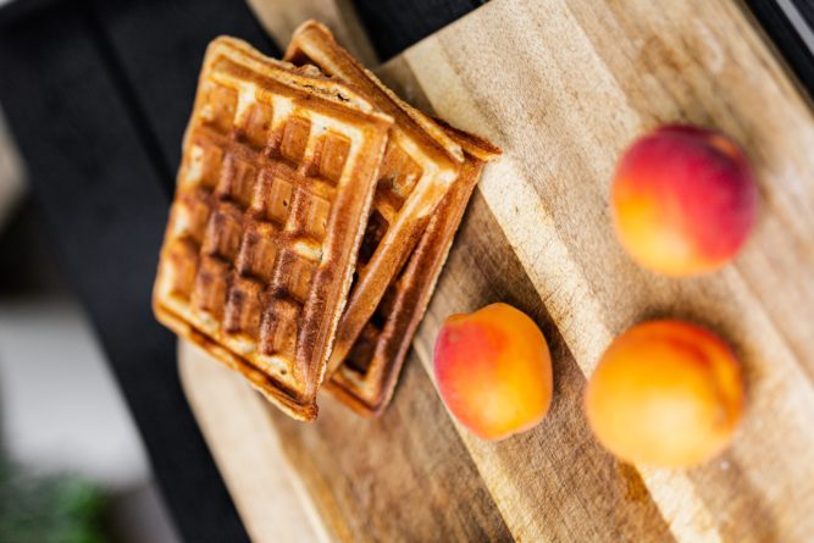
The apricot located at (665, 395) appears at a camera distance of 33.6 cm.
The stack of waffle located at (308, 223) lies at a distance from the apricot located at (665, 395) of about 13.6 cm.
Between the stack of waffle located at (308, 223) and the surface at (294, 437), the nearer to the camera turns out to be the stack of waffle located at (308, 223).
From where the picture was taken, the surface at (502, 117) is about 39.7 cm away.
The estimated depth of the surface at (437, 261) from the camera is 40.7 cm.
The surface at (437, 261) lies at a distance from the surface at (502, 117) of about 5.4 cm.
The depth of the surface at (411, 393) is 43.3 cm.
